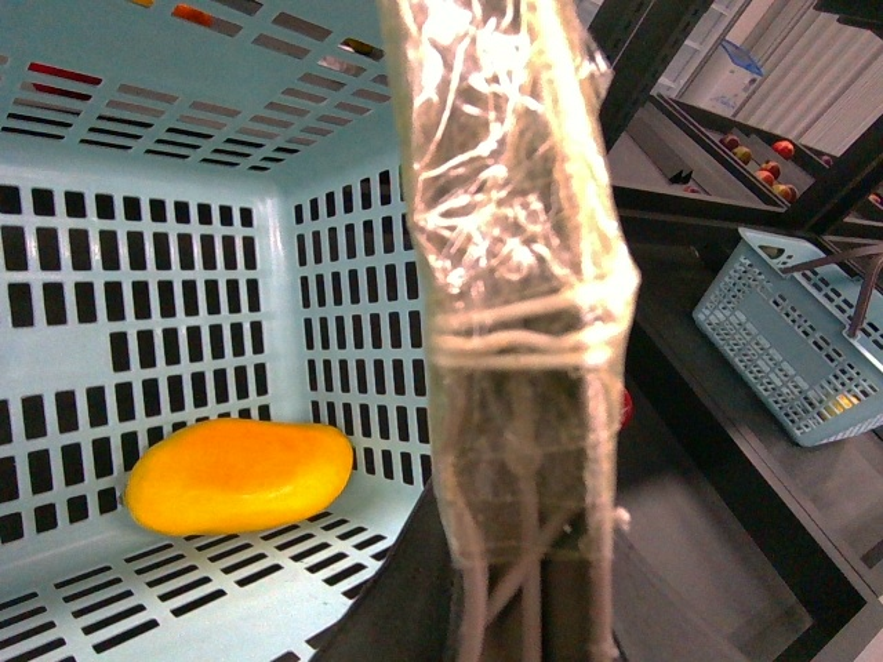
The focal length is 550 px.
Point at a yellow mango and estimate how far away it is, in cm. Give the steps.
Position in the image: (225, 475)
Edge pixels: (129, 479), (351, 472)
Apparent size = sqrt((351 - 129)^2 + (479 - 472)^2) = 222 px
Real size: about 11.4 cm
Distance = focal length * real size / apparent size = 550 * 11.4 / 222 = 28.2 cm
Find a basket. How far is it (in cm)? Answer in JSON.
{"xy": [777, 324], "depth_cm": 93.9}
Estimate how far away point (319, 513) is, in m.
0.309
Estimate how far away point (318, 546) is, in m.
0.279
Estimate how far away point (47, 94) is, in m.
0.221
